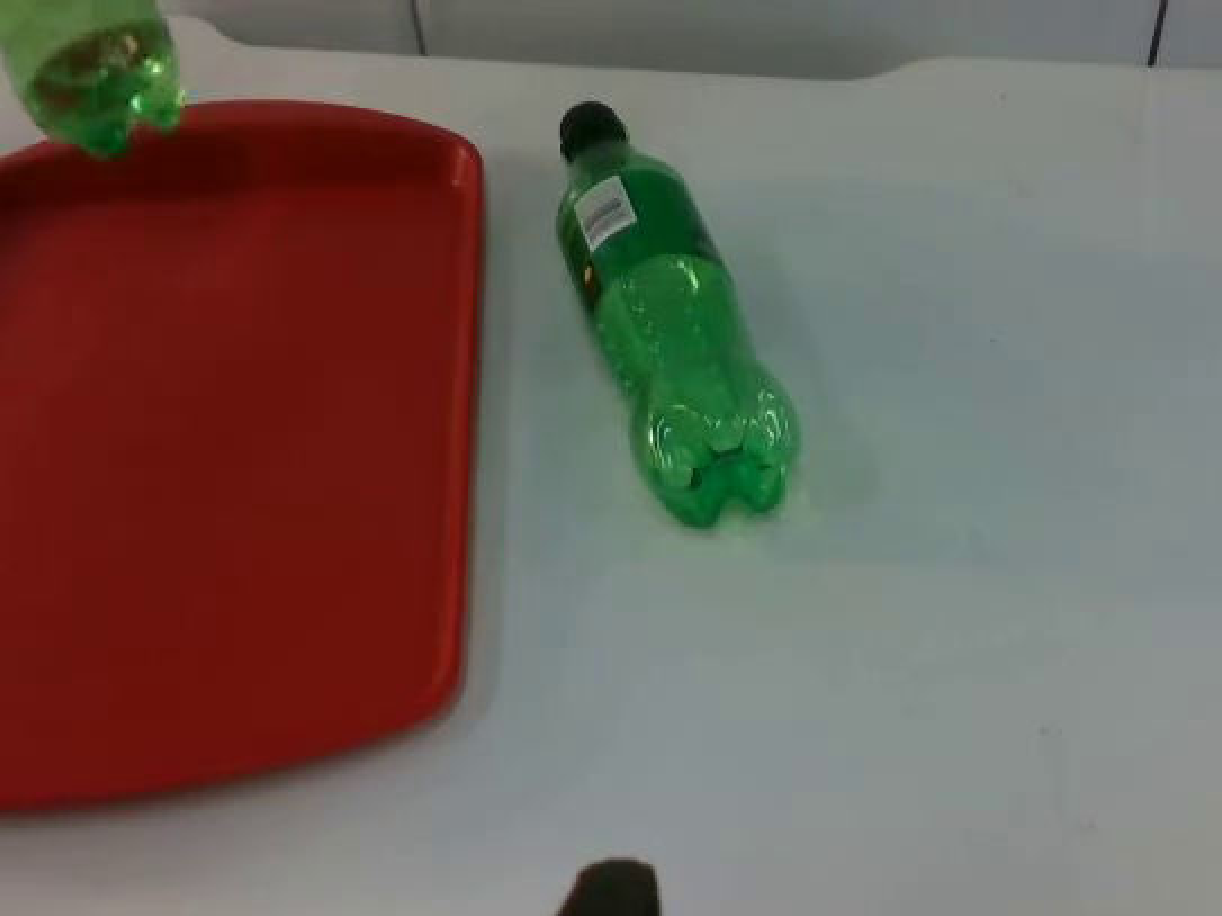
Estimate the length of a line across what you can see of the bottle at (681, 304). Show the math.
Physical size ≈ 5.6 cm
Opposite edges: (596, 334), (732, 287)
Apparent size = √((732 - 596)² + (334 - 287)²) = 144 px
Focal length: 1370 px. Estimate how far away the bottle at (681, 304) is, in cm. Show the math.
Distance from the camera = focal length · physical size / apparent size = 1370 · 5.6 / 144 = 53.3 cm
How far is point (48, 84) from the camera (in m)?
0.501
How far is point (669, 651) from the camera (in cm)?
48.0
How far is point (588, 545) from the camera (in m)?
0.514
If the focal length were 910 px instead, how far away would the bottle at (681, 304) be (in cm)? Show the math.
Distance from the camera = focal length · physical size / apparent size = 910 · 5.6 / 144 = 35.4 cm
